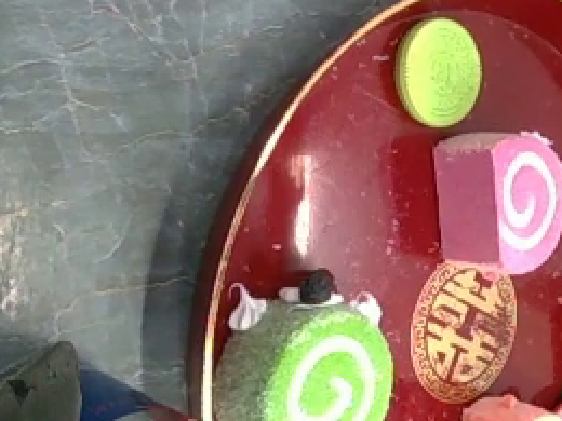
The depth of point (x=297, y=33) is 0.319 meters.
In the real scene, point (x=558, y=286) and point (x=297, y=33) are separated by 0.196 meters, point to point.
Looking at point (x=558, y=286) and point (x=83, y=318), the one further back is point (x=558, y=286).
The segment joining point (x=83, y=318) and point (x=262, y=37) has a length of 0.118 meters.
